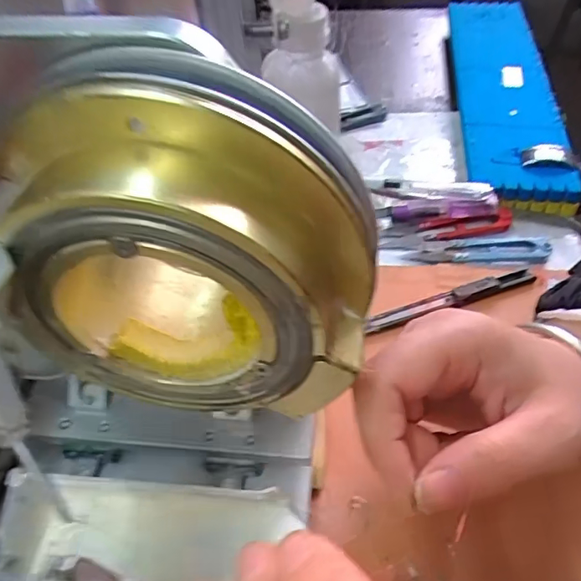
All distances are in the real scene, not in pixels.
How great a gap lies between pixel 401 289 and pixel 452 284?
3.5cm

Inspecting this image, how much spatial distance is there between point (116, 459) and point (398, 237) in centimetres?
24.4

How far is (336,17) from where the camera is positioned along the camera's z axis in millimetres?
630

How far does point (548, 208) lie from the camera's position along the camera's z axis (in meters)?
0.384

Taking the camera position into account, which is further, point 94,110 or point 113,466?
point 113,466

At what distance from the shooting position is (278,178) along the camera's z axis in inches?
5.09

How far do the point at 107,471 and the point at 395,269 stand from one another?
0.221 m

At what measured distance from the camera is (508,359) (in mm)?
187

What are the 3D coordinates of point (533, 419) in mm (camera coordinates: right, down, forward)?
(86, 46, 176)

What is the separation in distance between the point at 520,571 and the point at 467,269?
0.193 meters

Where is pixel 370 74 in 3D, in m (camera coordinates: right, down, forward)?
(0.085, -0.228, 0.548)

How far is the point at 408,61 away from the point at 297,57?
0.252m

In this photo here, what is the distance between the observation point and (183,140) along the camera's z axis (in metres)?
0.125

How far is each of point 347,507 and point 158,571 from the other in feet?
0.305

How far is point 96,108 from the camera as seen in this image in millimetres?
122

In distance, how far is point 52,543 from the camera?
8.87 inches

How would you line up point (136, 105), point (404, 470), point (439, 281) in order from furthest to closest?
point (439, 281) → point (404, 470) → point (136, 105)

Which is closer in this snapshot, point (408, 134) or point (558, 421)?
point (558, 421)

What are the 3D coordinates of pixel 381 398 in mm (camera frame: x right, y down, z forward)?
(31, 37, 173)

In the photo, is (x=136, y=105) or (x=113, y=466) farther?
(x=113, y=466)

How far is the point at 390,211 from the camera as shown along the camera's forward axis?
15.51 inches

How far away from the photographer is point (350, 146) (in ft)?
1.510

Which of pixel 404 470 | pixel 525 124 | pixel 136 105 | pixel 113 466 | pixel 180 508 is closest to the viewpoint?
pixel 136 105
